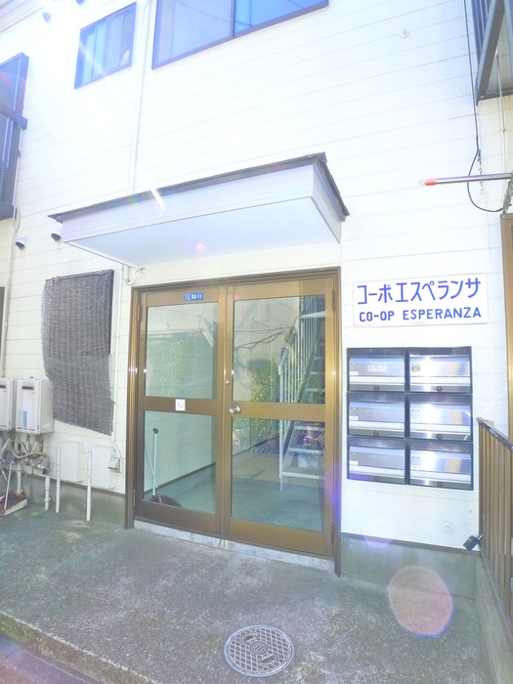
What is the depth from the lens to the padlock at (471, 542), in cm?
266.3
